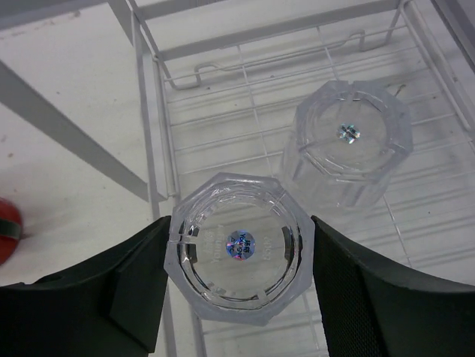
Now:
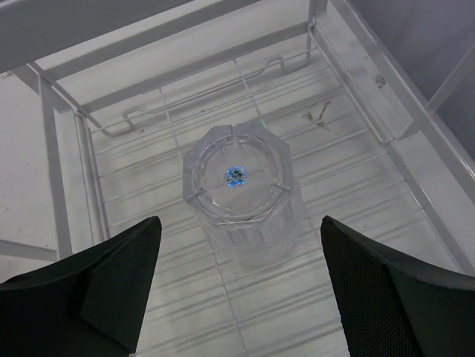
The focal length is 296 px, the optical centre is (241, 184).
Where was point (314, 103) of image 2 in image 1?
[388, 84]
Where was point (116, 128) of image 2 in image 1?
[184, 81]
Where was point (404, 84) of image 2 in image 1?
out of view
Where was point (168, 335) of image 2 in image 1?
hidden
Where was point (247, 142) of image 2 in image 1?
[361, 101]
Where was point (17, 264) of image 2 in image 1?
[75, 201]
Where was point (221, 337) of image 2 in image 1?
hidden
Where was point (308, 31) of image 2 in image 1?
[398, 8]
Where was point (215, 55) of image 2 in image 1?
[300, 20]
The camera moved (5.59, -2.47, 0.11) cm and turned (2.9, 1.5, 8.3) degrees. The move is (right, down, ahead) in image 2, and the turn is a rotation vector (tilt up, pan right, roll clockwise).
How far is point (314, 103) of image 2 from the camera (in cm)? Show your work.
Match in image 1: (388, 84)
Lens distortion: small
With the camera's turn undone = (388, 84) rotated by (-2.9, -1.5, -8.3) degrees = (362, 83)
Shift in x = 362 - 314 = 48 px
Pixels from centre = 362 - 241 = 121 px
Depth = (focal length * move right - pixels from centre * move ahead) / shift = (296 * 5.59 - 121 * 0.11) / 48 = (1654.64 - 13.31) / 48 = 1641.33 / 48 = 34.2 cm
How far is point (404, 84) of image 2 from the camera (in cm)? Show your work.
Match in image 1: out of view, so can't triangulate
Depth: about 19.9 cm
